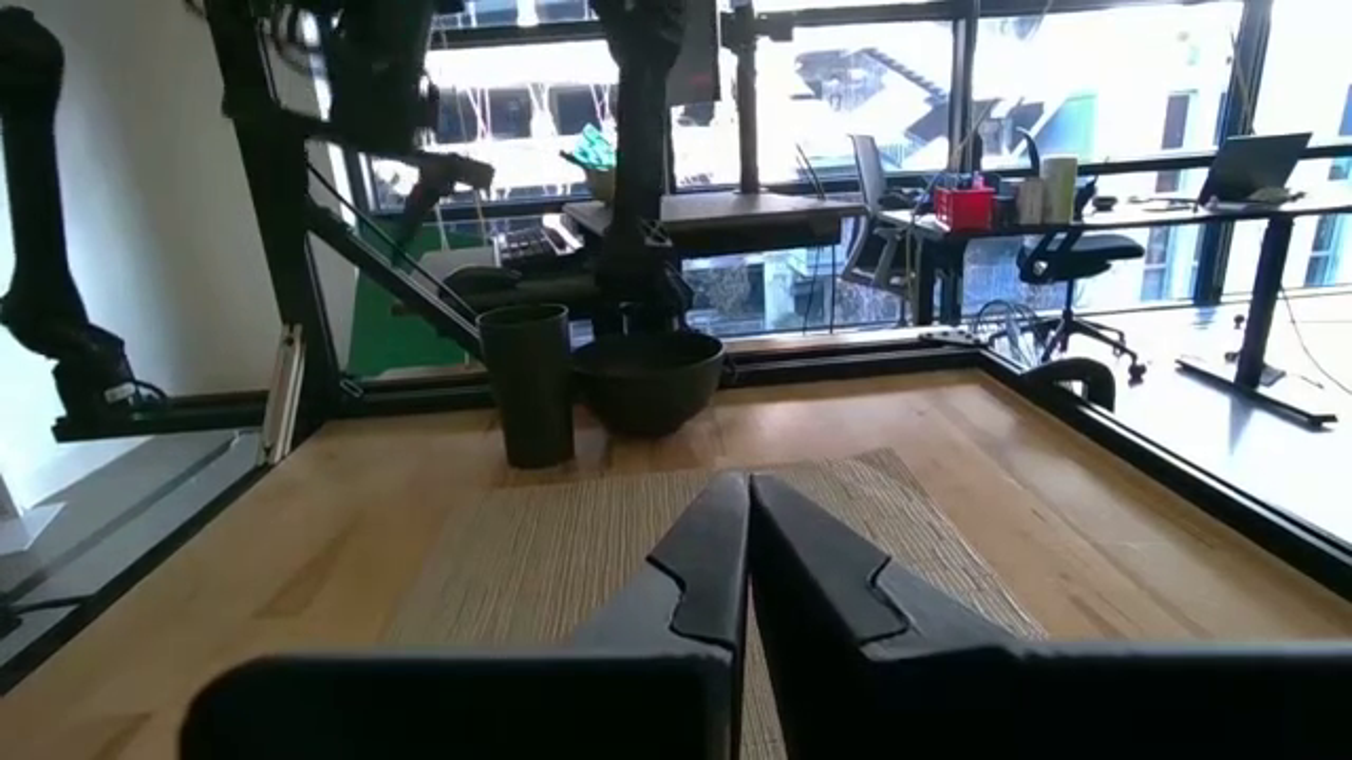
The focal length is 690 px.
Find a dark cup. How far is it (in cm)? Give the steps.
Location: (529, 381)
Edges: (493, 390), (573, 381)
Apparent size = sqrt((573 - 493)^2 + (390 - 381)^2) = 81 px
Actual size ≈ 6.7 cm
Distance = focal length * actual size / apparent size = 690 * 6.7 / 81 = 57.1 cm
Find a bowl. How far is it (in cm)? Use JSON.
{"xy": [647, 381], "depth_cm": 60.6}
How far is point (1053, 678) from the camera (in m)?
0.035
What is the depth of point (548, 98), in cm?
325.2
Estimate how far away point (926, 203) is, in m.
2.711
